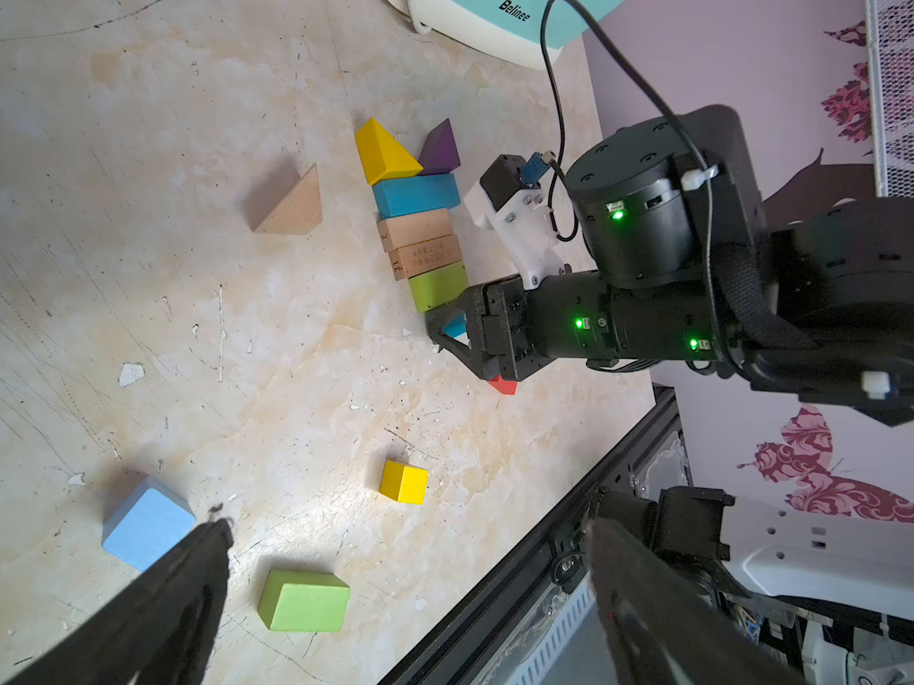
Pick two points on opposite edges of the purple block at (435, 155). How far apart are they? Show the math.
Physical size ≈ 3.6 cm
Edge pixels: (430, 132), (440, 173)
Size in pixels = √((440 - 430)² + (173 - 132)²) = 42 px
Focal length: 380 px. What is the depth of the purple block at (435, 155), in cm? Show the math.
Distance from the camera = focal length · physical size / size in pixels = 380 · 3.6 / 42 = 32.6 cm
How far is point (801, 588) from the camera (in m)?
0.297
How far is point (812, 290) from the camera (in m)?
0.175
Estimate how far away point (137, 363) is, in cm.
21.9
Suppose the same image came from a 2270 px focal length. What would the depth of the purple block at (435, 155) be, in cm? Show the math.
Distance from the camera = focal length · physical size / size in pixels = 2270 · 3.6 / 42 = 194.6 cm
